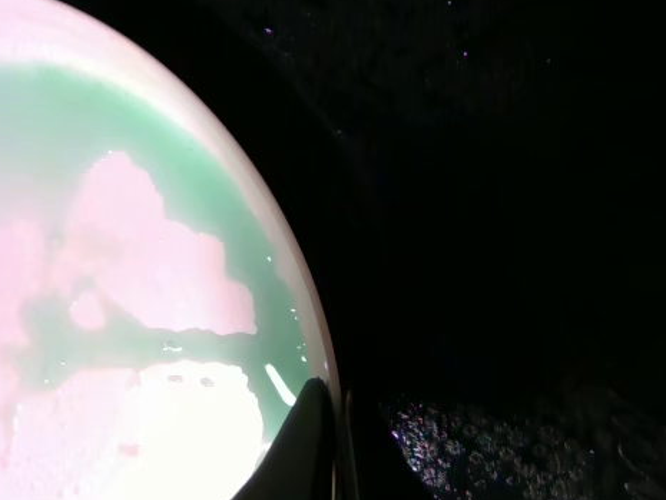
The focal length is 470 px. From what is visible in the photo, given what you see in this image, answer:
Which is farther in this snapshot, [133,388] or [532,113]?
[133,388]

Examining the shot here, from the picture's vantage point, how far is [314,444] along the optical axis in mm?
66

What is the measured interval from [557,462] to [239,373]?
72 mm

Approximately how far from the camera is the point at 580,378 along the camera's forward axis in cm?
9.6

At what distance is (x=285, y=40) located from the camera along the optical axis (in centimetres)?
10.2

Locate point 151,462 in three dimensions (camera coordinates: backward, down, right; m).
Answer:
(-0.118, 0.054, -0.047)

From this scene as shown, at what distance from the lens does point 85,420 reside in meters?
0.121

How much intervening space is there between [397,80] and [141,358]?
8.9 centimetres

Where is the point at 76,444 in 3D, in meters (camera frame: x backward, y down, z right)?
(-0.122, 0.052, -0.068)

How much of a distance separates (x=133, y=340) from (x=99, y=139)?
0.163 ft

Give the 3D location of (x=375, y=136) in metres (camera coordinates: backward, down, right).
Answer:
(-0.100, -0.024, 0.009)

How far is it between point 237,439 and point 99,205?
2.61 inches

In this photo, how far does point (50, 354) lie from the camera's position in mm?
120

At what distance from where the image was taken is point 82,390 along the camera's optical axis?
12.0 cm

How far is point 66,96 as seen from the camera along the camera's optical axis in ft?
0.363

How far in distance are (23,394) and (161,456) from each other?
4.3 cm

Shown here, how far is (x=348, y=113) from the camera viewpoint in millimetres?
101

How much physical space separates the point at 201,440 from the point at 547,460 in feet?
0.263

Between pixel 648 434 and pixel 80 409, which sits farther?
pixel 80 409

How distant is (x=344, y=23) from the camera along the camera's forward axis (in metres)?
0.099

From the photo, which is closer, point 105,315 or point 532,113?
point 532,113
